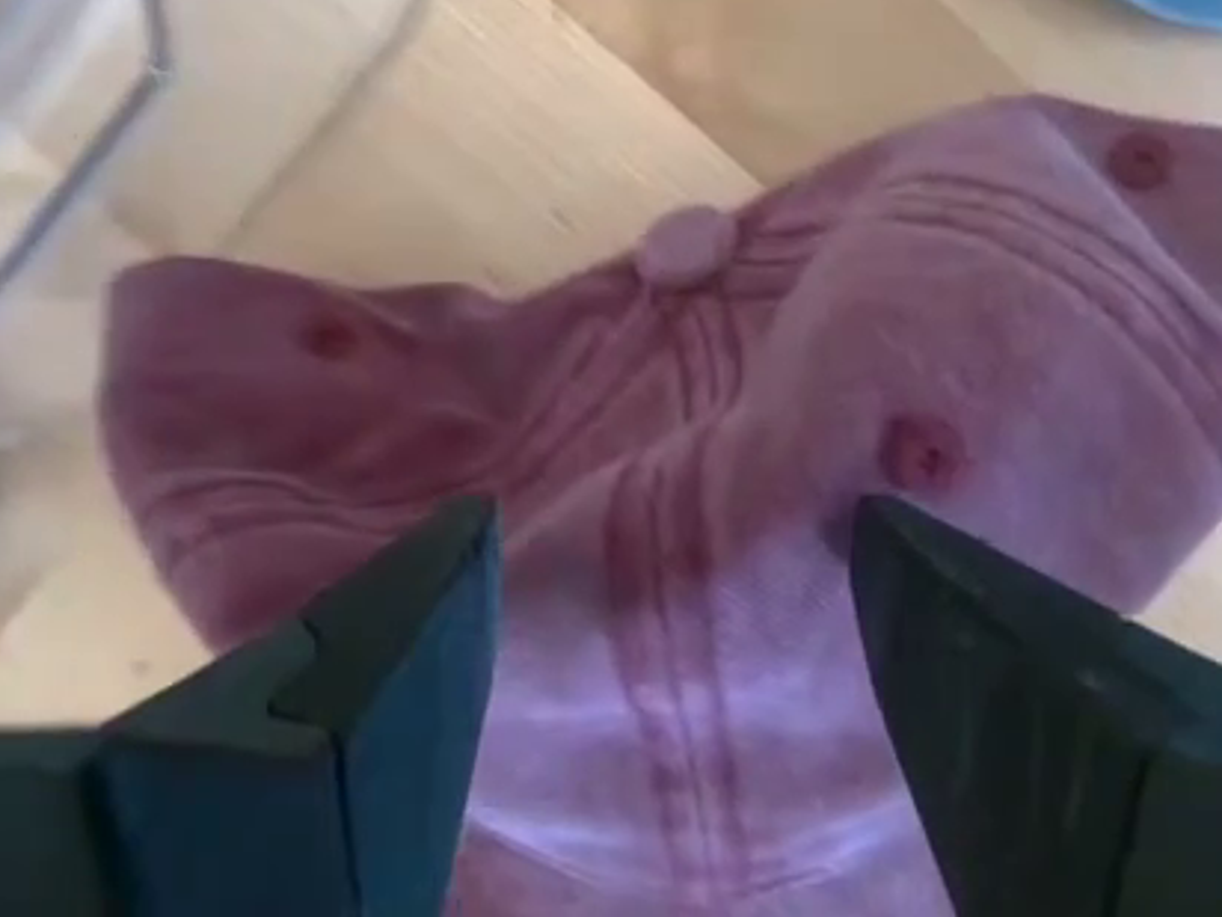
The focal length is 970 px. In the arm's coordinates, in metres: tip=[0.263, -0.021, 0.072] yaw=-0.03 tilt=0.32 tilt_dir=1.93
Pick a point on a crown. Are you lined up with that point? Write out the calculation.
Crown: at (671, 497)
Where the gripper would land: (693, 526)
Error right in the picture ~ -0.003 m
Error up in the picture ~ 0.004 m
Picture right, in the arm's axes = (cos(yaw), sin(yaw)) = (cos(-0.03), sin(-0.03)) = (1.000, -0.030)
Picture up, in the arm's axes = (-sin(yaw), cos(yaw)) = (0.030, 1.000)
Move = error right * picture right + error up * picture up = -0.003 * (1.000, -0.030) + 0.004 * (0.030, 1.000) = (-0.003, 0.004) m
Goal = tip + move = (0.263, -0.021) + (-0.003, 0.004) = (0.260, -0.017) m
Length of the move = sqrt((-0.003)**2 + 0.004**2) = 0.005 m
Lined up (within 0.02 m)? 0.005 < 0.02, so yes
